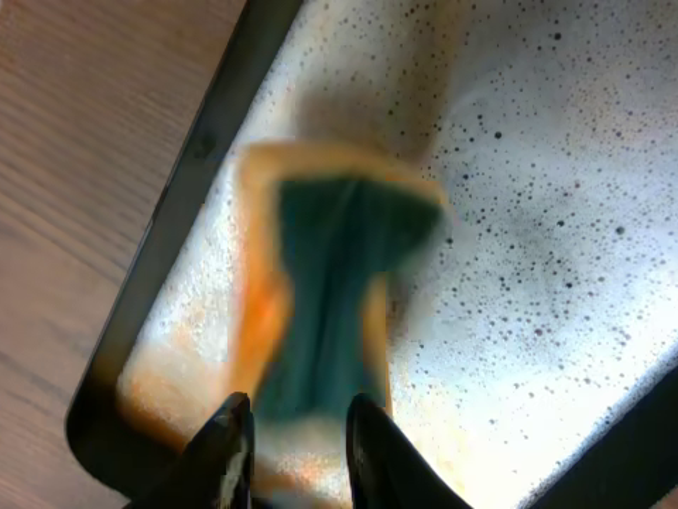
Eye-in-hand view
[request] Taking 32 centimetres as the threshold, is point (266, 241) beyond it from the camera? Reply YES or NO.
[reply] NO
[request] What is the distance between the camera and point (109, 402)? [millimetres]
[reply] 203 millimetres
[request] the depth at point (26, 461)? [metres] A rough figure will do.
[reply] 0.23 metres
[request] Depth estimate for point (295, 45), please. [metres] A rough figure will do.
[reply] 0.15 metres
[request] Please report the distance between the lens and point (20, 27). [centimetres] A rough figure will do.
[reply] 16 centimetres
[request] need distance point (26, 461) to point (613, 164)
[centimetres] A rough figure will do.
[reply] 30 centimetres
